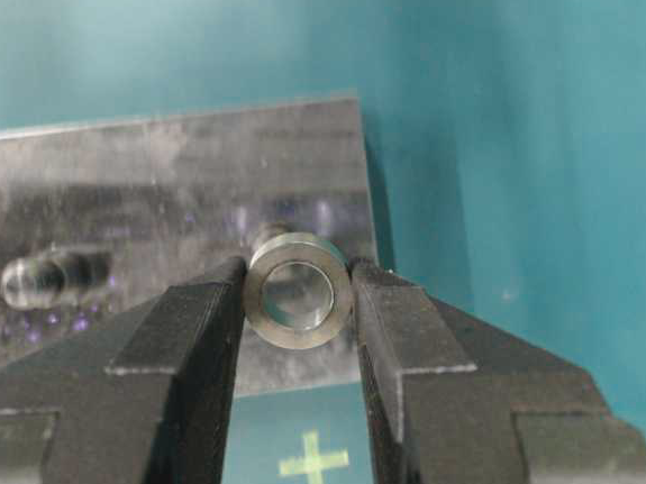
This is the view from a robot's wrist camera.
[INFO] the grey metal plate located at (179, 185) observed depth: 25.1 cm
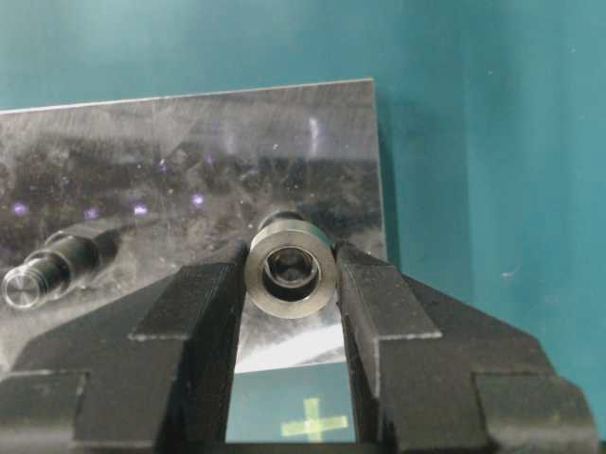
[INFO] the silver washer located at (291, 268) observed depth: 15.8 cm
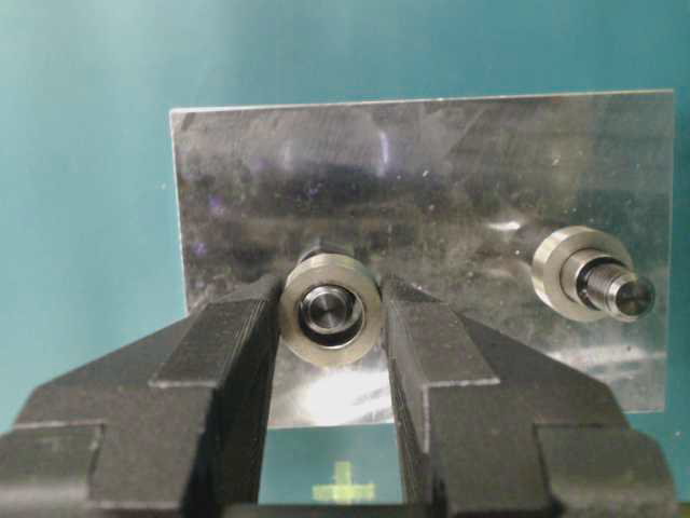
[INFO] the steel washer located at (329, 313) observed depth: 15.4 cm
